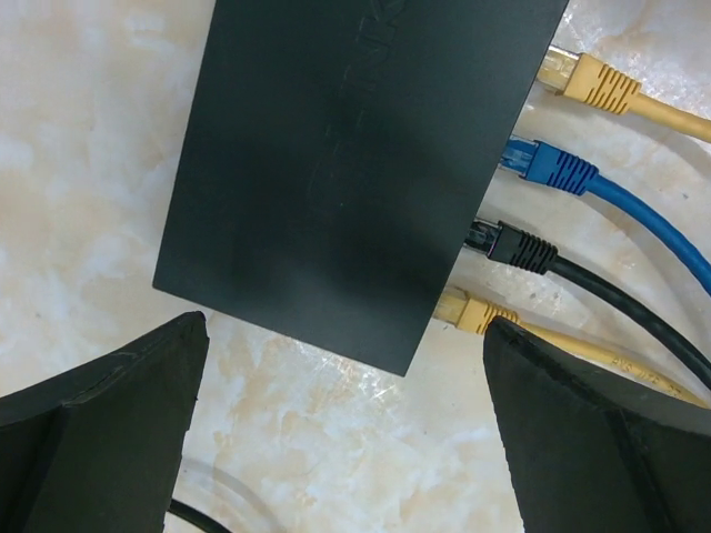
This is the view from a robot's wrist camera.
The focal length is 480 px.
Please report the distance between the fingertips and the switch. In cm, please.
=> 5.2 centimeters
